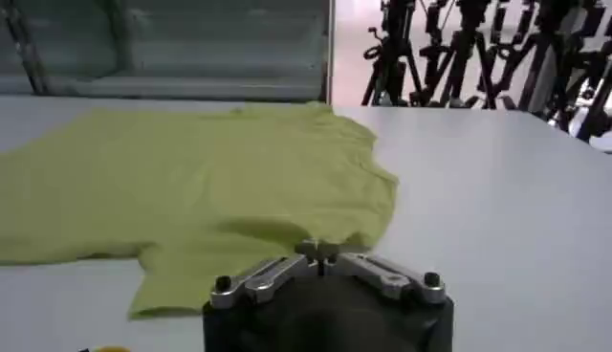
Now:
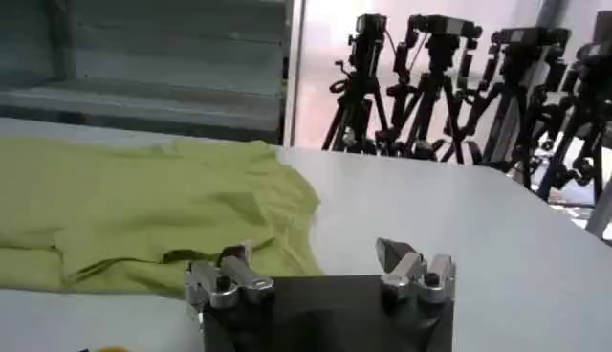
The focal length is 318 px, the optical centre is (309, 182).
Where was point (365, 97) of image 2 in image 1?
[399, 59]
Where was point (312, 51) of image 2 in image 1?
[345, 20]
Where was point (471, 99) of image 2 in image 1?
[505, 53]
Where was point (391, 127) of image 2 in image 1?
[425, 88]
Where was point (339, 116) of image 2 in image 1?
[374, 81]
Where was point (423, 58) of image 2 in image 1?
[454, 17]
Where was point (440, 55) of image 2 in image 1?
[472, 12]
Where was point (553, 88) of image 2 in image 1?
[591, 34]
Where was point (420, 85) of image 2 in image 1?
[452, 44]
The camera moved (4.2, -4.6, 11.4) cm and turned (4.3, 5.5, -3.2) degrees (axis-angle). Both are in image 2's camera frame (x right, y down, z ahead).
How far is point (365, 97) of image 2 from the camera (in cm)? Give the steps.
In image 1: (399, 59)
Lens distortion: small
Without the rotation = (399, 59) rotated by (-4.3, -5.5, 3.2) degrees = (371, 92)
Disparity in x = 371 − 365 = 6 px, too small to triangulate
Estimated depth ≈ 102.2 cm
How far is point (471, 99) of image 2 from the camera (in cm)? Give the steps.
In image 1: (505, 53)
Lens distortion: small
Without the rotation = (505, 53) rotated by (-4.3, -5.5, 3.2) degrees = (467, 95)
Disparity in x = 467 − 471 = -4 px, too small to triangulate
Estimated depth ≈ 123.3 cm
